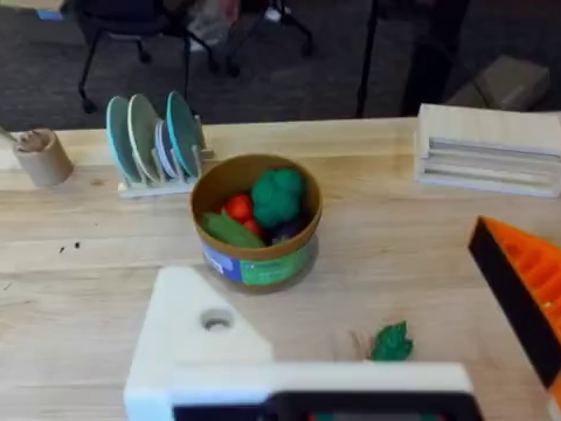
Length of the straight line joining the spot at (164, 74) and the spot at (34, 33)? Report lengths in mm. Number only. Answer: 1043
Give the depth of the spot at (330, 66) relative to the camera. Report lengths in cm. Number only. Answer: 245.4
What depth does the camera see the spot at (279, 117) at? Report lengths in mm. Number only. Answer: 2151
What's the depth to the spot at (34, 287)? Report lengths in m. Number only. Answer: 0.496
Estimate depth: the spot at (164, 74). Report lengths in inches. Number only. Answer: 96.3
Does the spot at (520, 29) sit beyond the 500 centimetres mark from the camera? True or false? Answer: false
